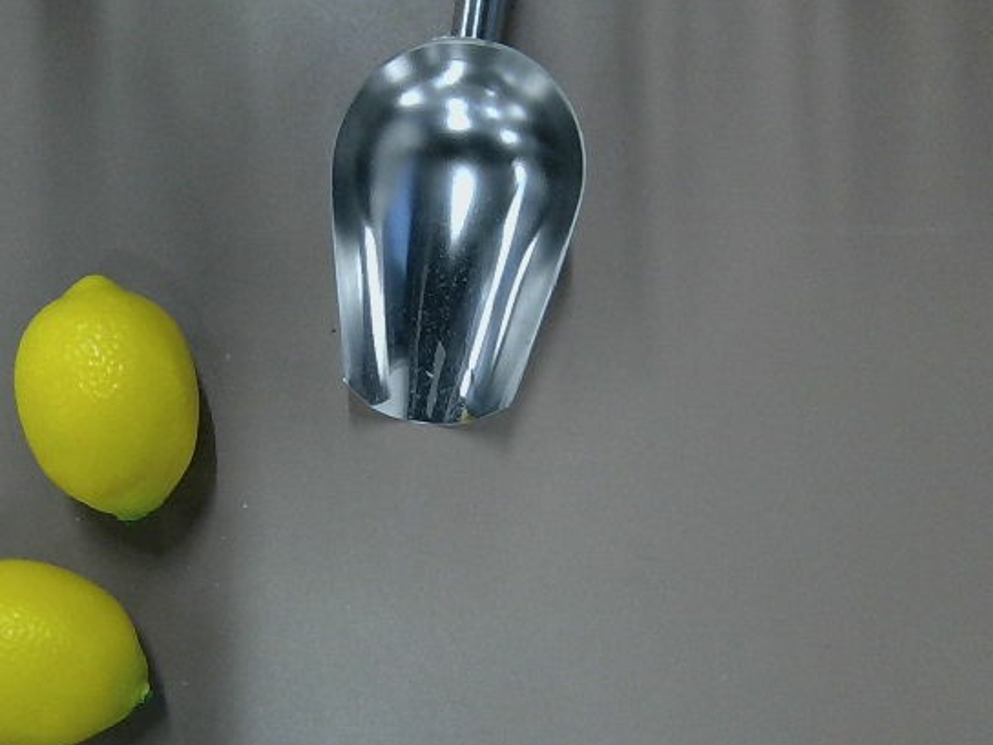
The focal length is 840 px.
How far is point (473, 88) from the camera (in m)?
0.318
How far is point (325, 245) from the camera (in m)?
0.364
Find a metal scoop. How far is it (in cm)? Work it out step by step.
Position in the image: (459, 145)
Endpoints: (334, 202), (579, 202)
Span in the image = 579 - 334 = 245 px
True span ≈ 9.6 cm
Depth = focal length * true span / span in the image = 840 * 9.6 / 245 = 32.9 cm
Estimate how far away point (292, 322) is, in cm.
36.4
